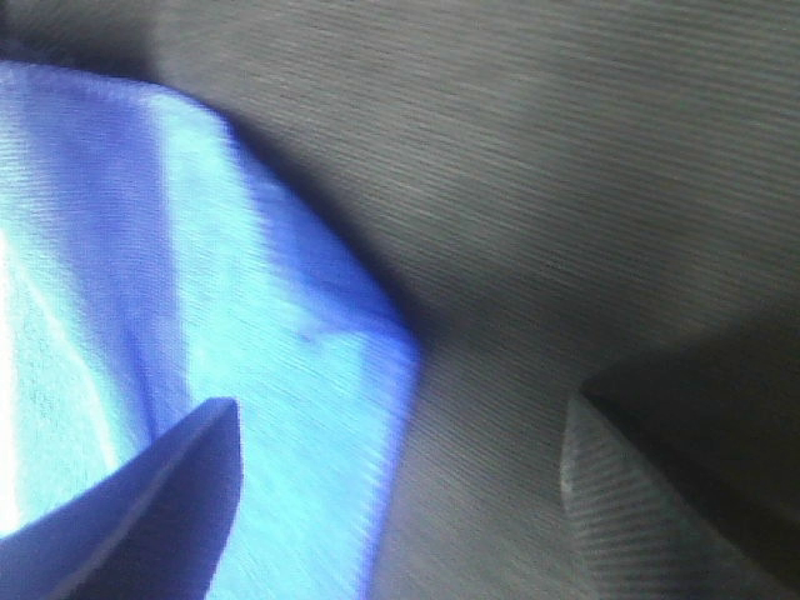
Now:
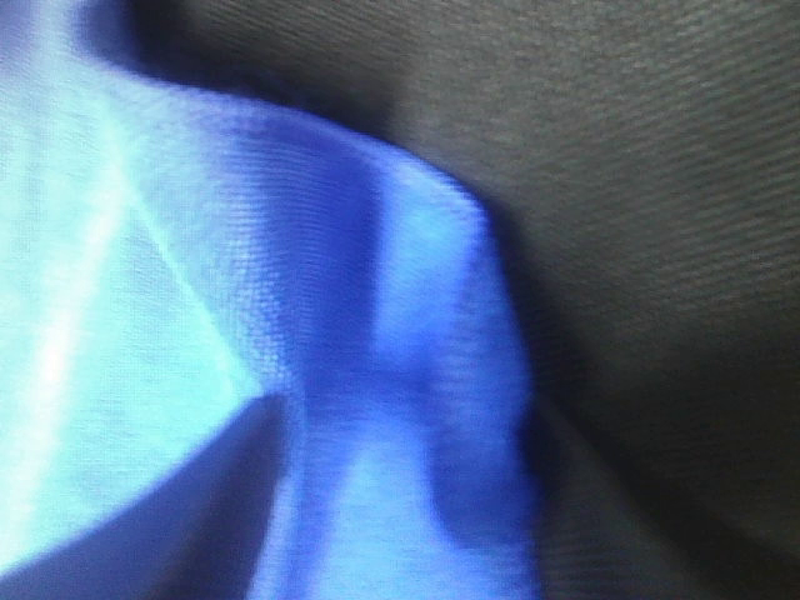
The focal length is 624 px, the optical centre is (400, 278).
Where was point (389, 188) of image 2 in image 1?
[158, 115]
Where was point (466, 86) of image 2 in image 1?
[191, 22]
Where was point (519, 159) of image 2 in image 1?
[235, 71]
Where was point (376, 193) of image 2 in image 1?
[150, 121]
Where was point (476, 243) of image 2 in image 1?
[225, 146]
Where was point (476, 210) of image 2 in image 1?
[221, 120]
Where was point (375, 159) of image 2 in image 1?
[143, 95]
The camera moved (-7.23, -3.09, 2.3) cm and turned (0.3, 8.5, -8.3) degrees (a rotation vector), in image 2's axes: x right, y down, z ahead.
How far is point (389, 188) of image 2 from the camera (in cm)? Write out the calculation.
Same point in image 1: (158, 115)
Lens distortion: small
Corrected for the turn = (158, 115) rotated by (-0.3, -8.5, 8.3) degrees = (74, 65)
Shift in x = 74 - 389 = -315 px
Pixels from centre = 74 - 400 = -326 px
Depth = (focal length * move right - pixels from centre * move ahead) / shift = (624 * (-7.23) - (-326) * 2.3) / (-315) = (-4511.52 - (-749.8)) / (-315) = -3761.72 / (-315) = 11.9 cm
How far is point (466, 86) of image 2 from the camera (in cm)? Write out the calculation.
Same point in image 1: (191, 22)
Lens distortion: small
Corrected for the turn = (191, 22) rotated by (-0.3, -8.5, 8.3) degrees = (125, -25)
Shift in x = 125 - 466 = -341 px
Pixels from centre = 125 - 400 = -275 px
Depth = (focal length * move right - pixels from centre * move ahead) / shift = (624 * (-7.23) - (-275) * 2.3) / (-341) = (-4511.52 - (-632.5)) / (-341) = -3879.02 / (-341) = 11.4 cm
